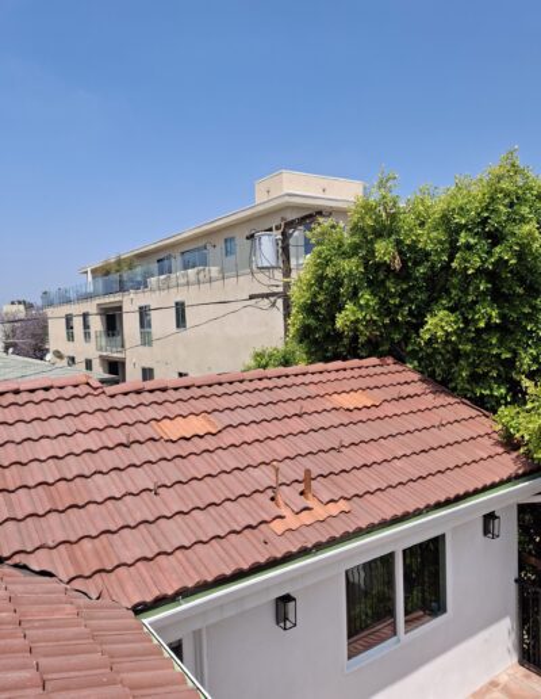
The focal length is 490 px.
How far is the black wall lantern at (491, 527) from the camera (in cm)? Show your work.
Opposite edges: (491, 512), (491, 539)
True size ≈ 33.0 cm
Apparent size = 539 - 512 = 27 px
Distance = focal length × true size / apparent size = 490 × 33.0 / 27 = 598.9 cm
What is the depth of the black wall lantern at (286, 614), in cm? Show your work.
Opposite edges: (286, 594), (286, 631)
True size ≈ 32.1 cm
Apparent size = 631 - 594 = 37 px
Distance = focal length × true size / apparent size = 490 × 32.1 / 37 = 425.1 cm
